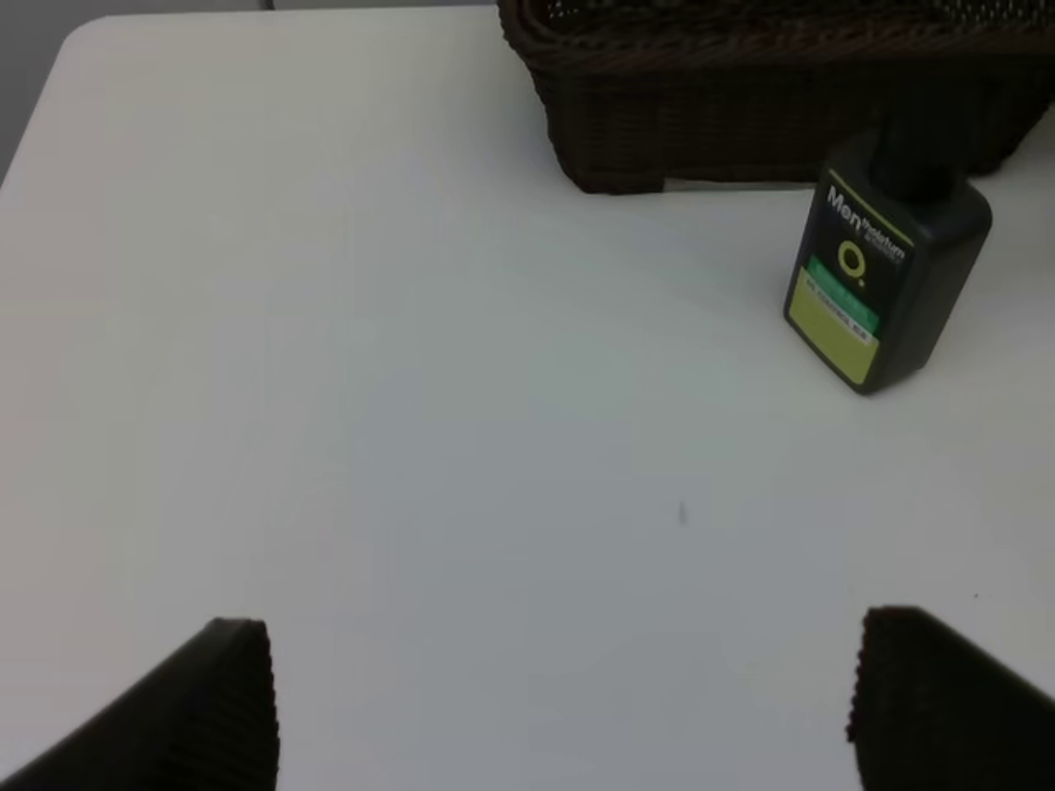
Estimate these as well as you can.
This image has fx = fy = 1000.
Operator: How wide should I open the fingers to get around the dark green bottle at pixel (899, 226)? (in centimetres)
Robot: Around 6.4 centimeters
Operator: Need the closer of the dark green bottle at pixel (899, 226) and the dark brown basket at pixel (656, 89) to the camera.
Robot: The dark green bottle
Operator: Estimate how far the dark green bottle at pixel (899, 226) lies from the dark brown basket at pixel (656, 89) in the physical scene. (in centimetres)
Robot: Around 14.4 centimeters
